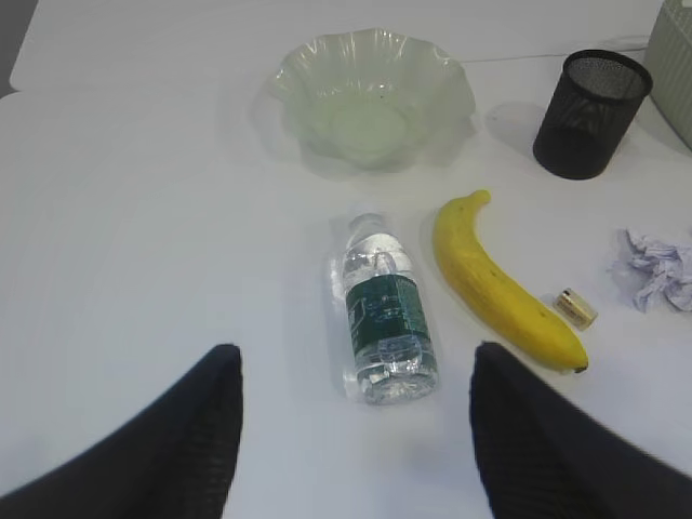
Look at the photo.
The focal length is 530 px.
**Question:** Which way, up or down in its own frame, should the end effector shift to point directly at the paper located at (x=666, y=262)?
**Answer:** In the tool frame, pointing straight at the paper located at (x=666, y=262) requires the gripper to move down.

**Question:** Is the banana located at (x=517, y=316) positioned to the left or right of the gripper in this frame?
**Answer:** Right, no doubt.

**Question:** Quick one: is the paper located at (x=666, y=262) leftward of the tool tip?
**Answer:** nope

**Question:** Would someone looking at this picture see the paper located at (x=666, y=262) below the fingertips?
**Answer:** Nope.

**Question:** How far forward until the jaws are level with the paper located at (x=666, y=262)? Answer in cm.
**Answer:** The paper located at (x=666, y=262) is 30.7 cm ahead.

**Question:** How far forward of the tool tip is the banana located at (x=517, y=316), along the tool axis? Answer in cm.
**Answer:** About 27.2 cm along the axis.

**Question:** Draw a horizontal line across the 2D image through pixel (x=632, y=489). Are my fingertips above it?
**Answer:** Yep.

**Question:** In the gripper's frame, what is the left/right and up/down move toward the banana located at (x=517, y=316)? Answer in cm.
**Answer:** Move the gripper 13.1 cm to the right and 13.3 cm down.

